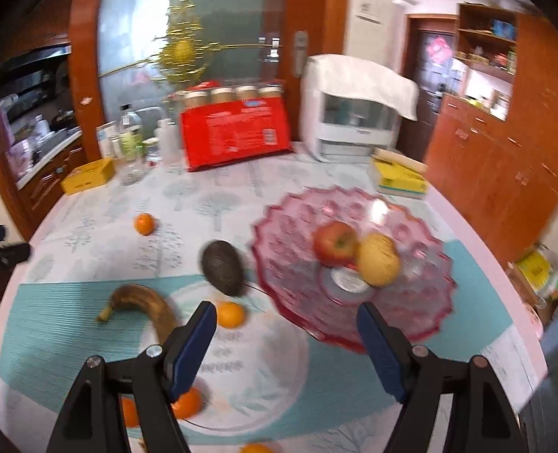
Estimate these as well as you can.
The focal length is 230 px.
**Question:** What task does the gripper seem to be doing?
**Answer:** putting fruit into the bowl

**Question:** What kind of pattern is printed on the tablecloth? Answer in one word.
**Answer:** floral

**Question:** Find the distance between the white appliance at pixel (355, 108) and the camera.
**Answer:** 51.5 cm.

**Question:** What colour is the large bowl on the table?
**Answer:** translucent pink

**Question:** How far off is the yellow pear at pixel (378, 260) from whoever took this picture?
**Answer:** Around 27.0 cm.

**Question:** Of the browned banana at pixel (142, 304) and the surface at (234, 207), is the latter farther from the camera? Return a boolean.
**Answer:** true

**Question:** How far away does the spot at pixel (398, 175) sit from the point where this was shot?
**Answer:** Around 47.7 cm.

